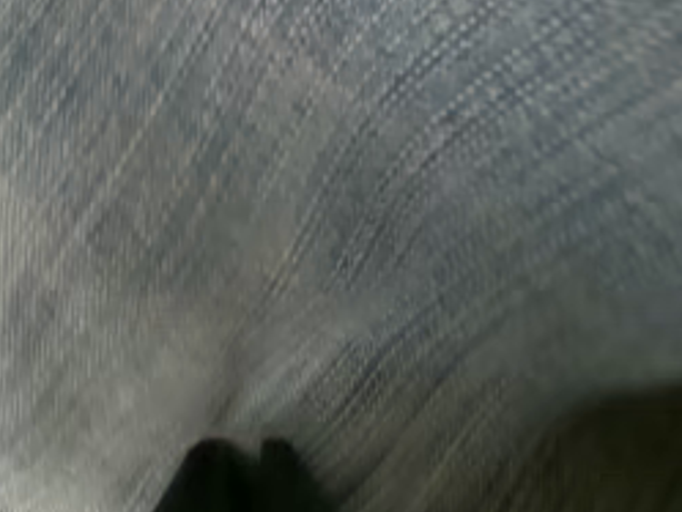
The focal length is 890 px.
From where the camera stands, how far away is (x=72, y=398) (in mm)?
96

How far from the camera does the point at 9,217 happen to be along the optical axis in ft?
0.296

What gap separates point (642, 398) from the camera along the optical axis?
10.2 centimetres

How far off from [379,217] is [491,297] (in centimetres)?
1.5

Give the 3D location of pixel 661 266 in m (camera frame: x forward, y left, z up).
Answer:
(0.099, -0.034, -0.001)

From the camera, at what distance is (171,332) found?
95mm

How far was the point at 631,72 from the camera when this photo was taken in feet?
0.298

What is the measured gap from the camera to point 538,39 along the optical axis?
8.8 centimetres

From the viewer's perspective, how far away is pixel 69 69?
0.282ft

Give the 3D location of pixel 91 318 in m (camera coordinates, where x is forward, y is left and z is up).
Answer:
(0.094, 0.027, -0.007)

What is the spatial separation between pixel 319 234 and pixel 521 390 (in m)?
0.028

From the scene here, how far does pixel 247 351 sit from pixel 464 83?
3.6 centimetres

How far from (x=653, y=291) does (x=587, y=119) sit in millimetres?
21

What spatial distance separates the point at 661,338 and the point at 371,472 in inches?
1.37

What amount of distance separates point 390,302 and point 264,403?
0.71 inches

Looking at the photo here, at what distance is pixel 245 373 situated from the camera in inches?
3.85

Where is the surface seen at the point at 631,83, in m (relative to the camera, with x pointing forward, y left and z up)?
(0.091, -0.029, 0.017)

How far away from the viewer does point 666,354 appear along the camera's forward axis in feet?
0.331
